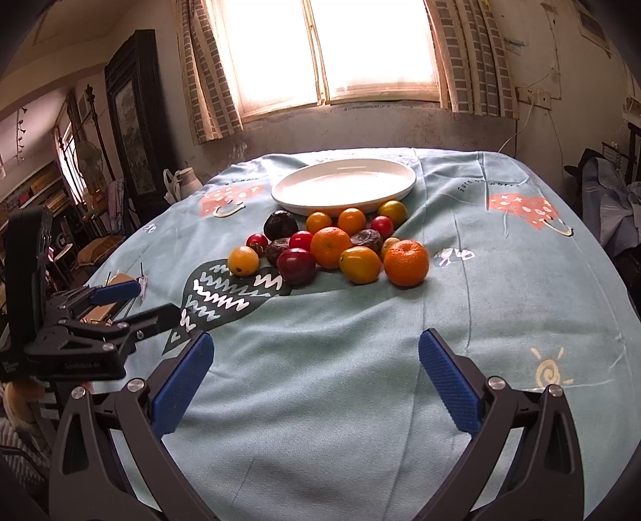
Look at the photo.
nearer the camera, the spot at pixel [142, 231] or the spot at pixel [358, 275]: spot at pixel [358, 275]
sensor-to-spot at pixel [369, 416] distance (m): 0.137
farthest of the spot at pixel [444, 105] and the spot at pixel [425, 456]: spot at pixel [444, 105]
